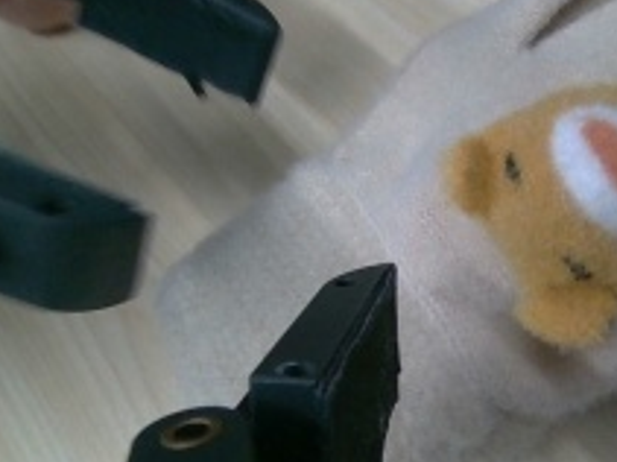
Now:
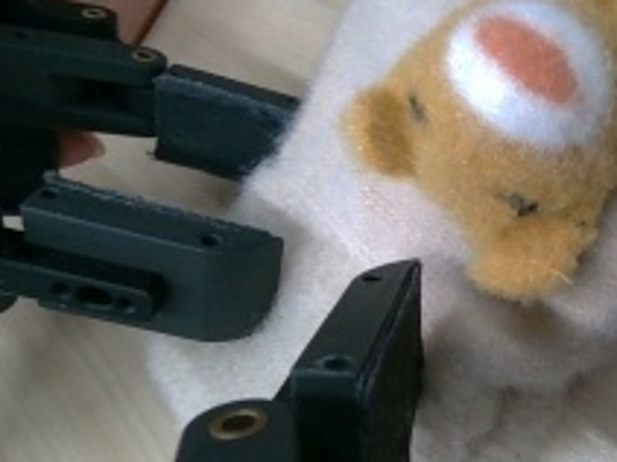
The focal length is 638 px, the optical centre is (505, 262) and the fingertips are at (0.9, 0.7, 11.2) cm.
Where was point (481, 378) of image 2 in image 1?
[491, 400]
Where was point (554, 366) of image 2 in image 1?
[557, 403]
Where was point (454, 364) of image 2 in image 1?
[470, 384]
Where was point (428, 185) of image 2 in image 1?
[499, 231]
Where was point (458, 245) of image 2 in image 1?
[509, 285]
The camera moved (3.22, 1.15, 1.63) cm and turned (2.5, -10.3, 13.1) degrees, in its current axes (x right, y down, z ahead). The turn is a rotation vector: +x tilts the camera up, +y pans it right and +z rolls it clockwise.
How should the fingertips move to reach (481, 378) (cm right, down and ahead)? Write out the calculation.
Same point in image 1: (491, 400)
Lens distortion: small
With the camera's turn undone = (491, 400) rotated by (-2.5, 10.3, -13.1) degrees = (642, 418)
Shift in x = 642 − 481 = 161 px
Pixels from centre = 642 − 505 = 137 px
Depth = (focal length × move right − pixels from centre × move ahead) / shift = (638 × 3.22 − 137 × 1.63) / 161 = (2054.36 − 223.31) / 161 = 1831.05 / 161 = 11.4 cm
Right of the camera = (x − centre x) × depth / focal length = (481 − 505) × 11.4 / 638 = -0.4 cm
Down from the camera = (y − centre y) × depth / focal length = (378 − 262) × 11.4 / 638 = 2.1 cm
Offset = (right, down, depth) − fingertips = (-0.4, 2.1, 11.4) − (0.9, 0.7, 11.2) = (-1.3, 1.4, 0.2) cm
Between the fingers? maybe
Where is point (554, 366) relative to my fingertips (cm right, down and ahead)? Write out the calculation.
Same point in image 1: (557, 403)
Lens distortion: small
With the camera's turn undone = (557, 403) rotated by (-2.5, 10.3, -13.1) degrees = (712, 408)
Shift in x = 712 − 554 = 158 px
Pixels from centre = 712 − 505 = 207 px
Depth = (focal length × move right − pixels from centre × move ahead) / shift = (638 × 3.22 − 207 × 1.63) / 158 = (2054.36 − 337.41) / 158 = 1716.95 / 158 = 10.9 cm
Right of the camera = (x − centre x) × depth / focal length = (554 − 505) × 10.9 / 638 = 0.8 cm
Down from the camera = (y − centre y) × depth / focal length = (366 − 262) × 10.9 / 638 = 1.8 cm
Offset = (right, down, depth) − fingertips = (0.8, 1.8, 10.9) − (0.9, 0.7, 11.2) = (-0.1, 1.1, -0.3) cm
Between the fingers? yes
